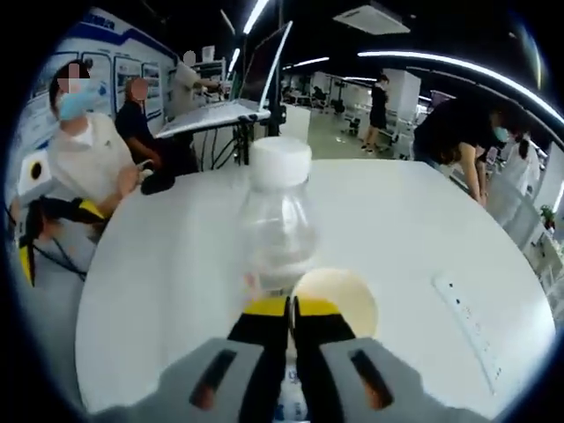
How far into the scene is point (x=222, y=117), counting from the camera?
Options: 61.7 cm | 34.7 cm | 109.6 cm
34.7 cm
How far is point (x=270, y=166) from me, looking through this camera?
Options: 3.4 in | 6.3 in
3.4 in
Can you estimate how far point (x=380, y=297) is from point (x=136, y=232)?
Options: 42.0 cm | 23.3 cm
42.0 cm
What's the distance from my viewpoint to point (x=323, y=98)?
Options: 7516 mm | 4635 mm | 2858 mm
4635 mm
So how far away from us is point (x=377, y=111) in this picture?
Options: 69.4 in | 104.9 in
104.9 in
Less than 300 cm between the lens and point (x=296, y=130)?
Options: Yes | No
Yes
